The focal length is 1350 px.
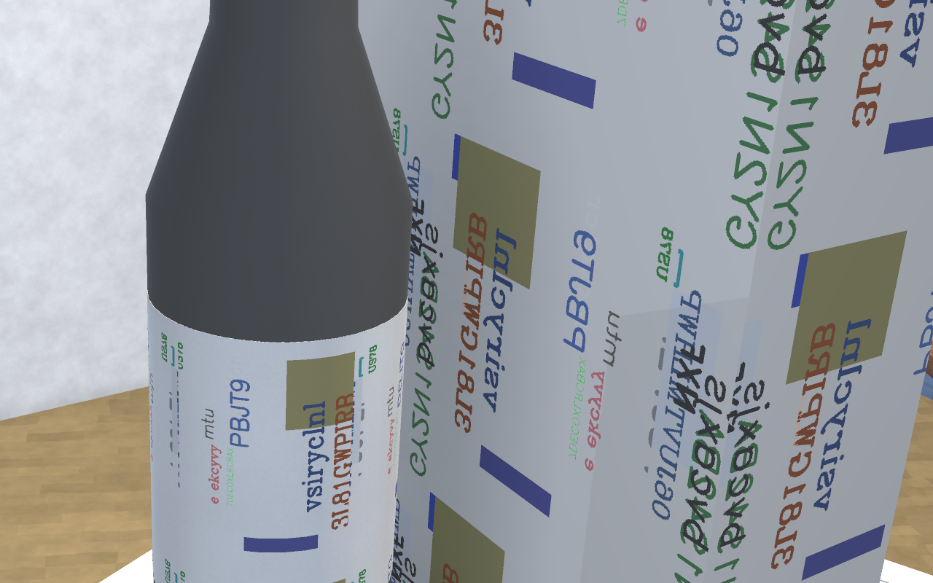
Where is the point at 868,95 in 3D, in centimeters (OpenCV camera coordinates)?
(7.7, -3.8, 25.9)

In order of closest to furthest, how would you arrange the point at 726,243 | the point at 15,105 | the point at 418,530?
1. the point at 726,243
2. the point at 418,530
3. the point at 15,105

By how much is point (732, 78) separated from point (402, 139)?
116 millimetres

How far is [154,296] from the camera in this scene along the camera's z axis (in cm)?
29.8

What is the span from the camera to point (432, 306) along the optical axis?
0.349 metres

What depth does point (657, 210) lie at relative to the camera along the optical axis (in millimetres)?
275

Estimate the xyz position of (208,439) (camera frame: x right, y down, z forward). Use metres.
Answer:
(-0.057, 0.033, 0.298)

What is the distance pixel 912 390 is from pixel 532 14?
121 mm

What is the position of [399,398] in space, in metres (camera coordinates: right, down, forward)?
(-0.016, 0.025, 0.319)

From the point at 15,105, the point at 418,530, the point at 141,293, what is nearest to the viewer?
the point at 418,530

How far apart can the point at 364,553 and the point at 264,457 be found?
4.0 cm

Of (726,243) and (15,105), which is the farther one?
(15,105)

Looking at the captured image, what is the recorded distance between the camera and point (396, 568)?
38.8 cm

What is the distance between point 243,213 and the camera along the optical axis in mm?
278

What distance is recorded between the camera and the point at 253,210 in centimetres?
27.8

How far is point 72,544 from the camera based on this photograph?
110.85 inches

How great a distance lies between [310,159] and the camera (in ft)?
0.916

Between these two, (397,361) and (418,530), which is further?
(418,530)

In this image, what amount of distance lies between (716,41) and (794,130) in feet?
0.074

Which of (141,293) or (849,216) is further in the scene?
(141,293)

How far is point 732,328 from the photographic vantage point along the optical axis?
0.864ft

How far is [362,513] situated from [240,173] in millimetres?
88

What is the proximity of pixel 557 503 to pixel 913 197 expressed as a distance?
0.353 ft
